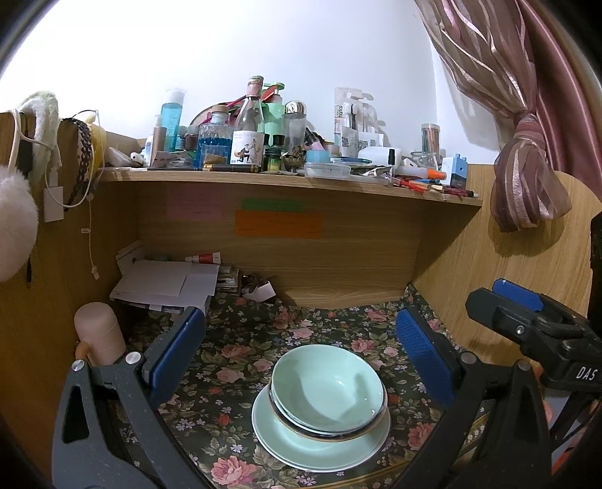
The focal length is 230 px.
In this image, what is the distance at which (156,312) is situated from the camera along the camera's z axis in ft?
1.233

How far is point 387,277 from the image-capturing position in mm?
649

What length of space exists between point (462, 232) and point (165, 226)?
724mm

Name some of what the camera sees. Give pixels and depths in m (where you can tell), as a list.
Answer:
- worktop [233, 361]: 0.390 m
- mint-green bowls [327, 391]: 0.279 m
- pale pink cylinder [99, 333]
- mint-green plates [301, 451]
- shelf [286, 181]: 0.316 m

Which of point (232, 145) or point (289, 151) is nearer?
point (232, 145)

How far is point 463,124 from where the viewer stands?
0.458 m

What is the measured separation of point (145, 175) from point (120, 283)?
0.804ft

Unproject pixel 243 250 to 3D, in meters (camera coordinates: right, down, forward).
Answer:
(-0.139, 0.019, 0.556)

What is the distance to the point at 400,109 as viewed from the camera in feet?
1.758

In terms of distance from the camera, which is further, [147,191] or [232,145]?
[147,191]

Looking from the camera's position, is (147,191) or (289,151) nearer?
(289,151)

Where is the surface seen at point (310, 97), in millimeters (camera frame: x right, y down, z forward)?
(25, -360, 494)

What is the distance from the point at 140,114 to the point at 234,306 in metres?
0.536

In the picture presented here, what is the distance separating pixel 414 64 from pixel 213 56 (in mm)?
588

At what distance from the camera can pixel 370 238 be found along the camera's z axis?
0.605 m

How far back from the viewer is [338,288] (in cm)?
62.8

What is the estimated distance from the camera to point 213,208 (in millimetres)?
514

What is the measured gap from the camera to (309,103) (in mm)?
498
